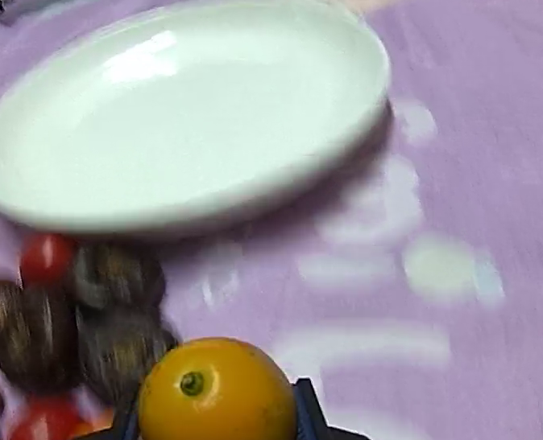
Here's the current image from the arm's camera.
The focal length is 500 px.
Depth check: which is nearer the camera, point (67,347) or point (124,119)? point (67,347)
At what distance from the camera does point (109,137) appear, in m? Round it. 0.30
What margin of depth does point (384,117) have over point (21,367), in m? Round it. 0.11
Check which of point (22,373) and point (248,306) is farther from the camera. point (248,306)
